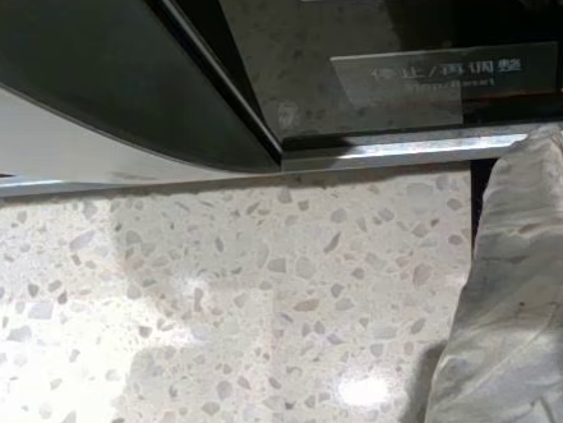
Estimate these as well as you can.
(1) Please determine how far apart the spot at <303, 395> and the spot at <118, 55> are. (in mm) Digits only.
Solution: 99
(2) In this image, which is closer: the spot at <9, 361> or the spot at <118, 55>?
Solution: spot at <118, 55>
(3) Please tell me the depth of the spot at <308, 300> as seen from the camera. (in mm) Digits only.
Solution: 188
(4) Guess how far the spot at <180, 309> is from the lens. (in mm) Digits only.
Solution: 196
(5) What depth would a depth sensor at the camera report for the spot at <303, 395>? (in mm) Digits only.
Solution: 182
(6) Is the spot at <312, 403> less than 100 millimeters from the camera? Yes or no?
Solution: No.
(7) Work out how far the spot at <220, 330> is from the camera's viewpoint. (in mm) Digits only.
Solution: 192
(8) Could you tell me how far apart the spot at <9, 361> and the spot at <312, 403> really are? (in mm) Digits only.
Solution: 69
